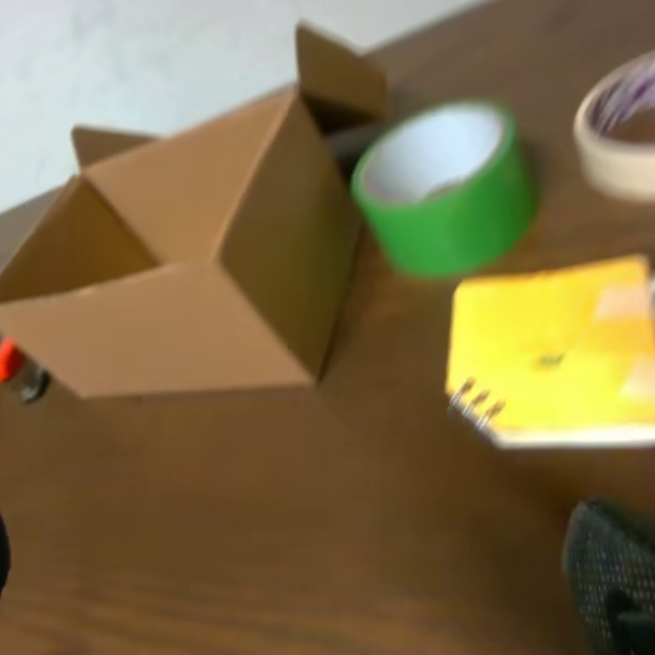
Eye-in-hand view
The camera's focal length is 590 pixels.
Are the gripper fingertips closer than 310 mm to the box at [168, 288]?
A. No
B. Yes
B
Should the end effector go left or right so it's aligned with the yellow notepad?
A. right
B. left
A
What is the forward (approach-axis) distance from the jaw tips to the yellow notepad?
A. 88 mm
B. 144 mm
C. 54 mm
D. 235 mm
B
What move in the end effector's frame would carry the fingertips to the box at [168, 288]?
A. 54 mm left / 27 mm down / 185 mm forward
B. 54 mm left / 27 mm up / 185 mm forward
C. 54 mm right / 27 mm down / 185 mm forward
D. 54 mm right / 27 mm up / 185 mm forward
A
